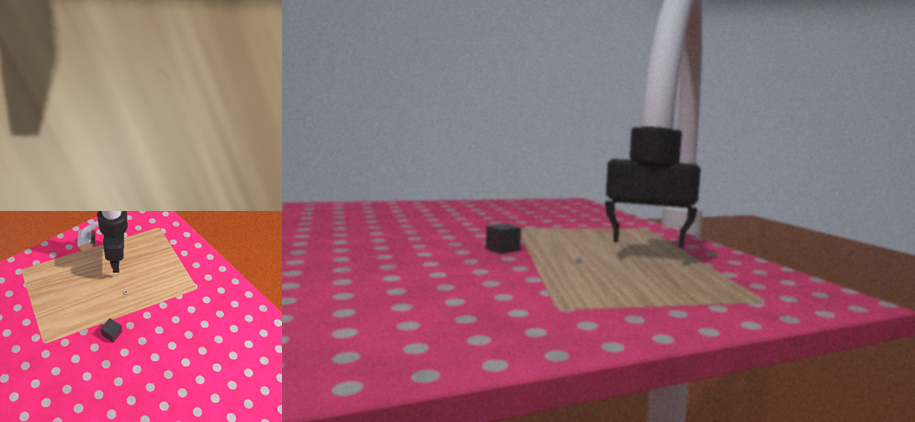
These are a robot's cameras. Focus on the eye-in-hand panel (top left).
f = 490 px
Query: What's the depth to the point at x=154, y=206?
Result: ~11.8 cm.
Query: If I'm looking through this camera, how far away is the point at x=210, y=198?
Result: ~11.4 cm.
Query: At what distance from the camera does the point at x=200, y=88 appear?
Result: ~10.2 cm.
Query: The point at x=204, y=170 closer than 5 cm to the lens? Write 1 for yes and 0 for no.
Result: 0
